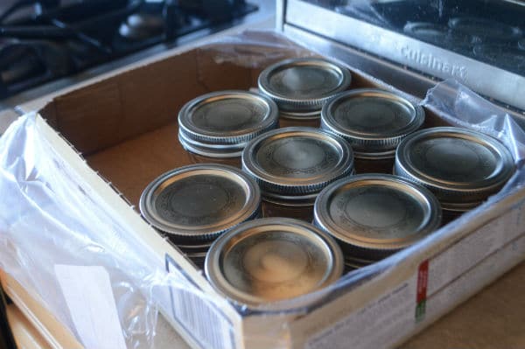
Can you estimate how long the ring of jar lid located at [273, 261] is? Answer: 7.3cm.
